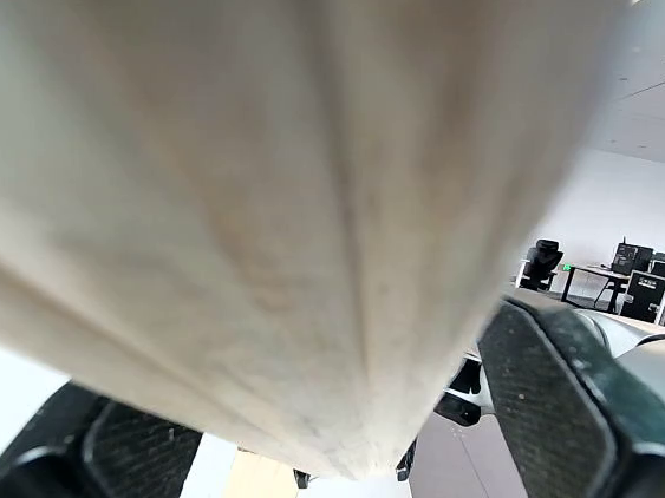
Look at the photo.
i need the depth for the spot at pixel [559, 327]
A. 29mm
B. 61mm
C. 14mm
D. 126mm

B

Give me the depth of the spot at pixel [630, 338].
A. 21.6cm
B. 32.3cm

A

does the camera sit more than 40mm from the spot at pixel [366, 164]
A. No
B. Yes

B

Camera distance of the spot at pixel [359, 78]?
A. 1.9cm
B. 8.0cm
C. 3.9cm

B

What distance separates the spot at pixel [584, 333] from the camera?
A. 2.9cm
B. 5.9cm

B

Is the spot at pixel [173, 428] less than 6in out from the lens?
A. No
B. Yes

B

